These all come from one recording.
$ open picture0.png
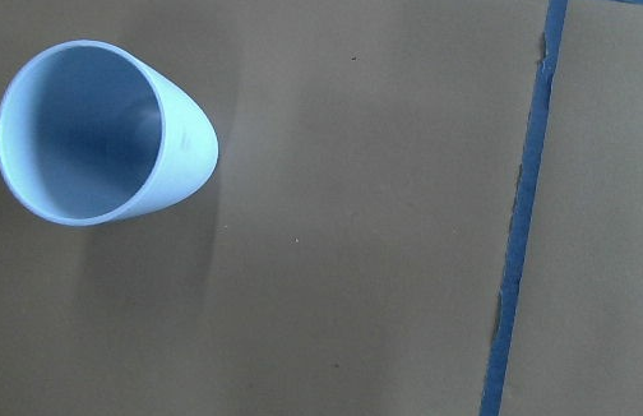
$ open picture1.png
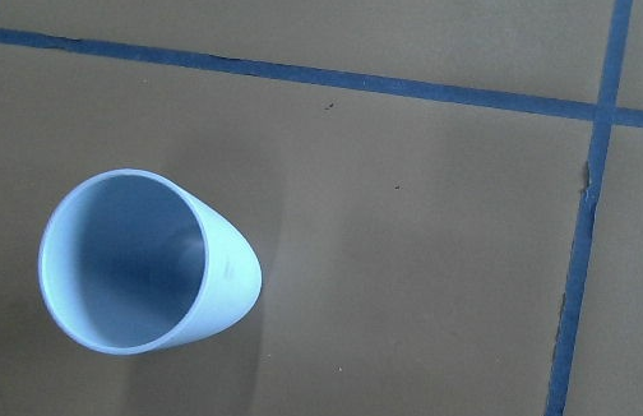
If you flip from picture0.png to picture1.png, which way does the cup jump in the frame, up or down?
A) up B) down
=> B
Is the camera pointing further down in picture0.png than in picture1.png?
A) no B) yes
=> B
